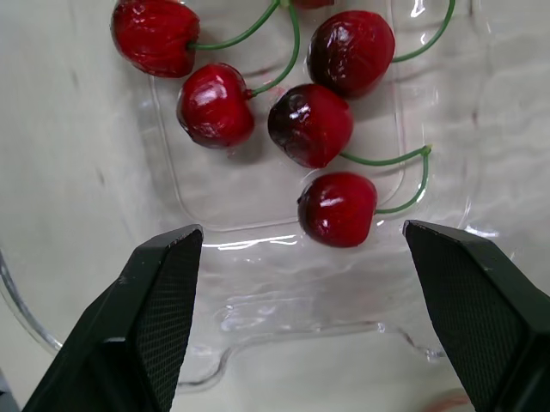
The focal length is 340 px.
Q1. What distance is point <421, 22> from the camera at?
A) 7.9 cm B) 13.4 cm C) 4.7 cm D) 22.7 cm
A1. B)

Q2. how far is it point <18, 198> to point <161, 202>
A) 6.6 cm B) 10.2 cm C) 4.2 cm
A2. A)

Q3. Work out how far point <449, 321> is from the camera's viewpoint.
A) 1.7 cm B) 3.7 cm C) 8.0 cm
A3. C)

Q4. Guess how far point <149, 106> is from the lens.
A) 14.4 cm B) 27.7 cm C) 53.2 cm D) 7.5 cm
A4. A)

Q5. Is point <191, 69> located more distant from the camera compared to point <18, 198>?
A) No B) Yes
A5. A)

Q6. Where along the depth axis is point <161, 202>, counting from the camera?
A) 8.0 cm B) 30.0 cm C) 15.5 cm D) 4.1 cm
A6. C)

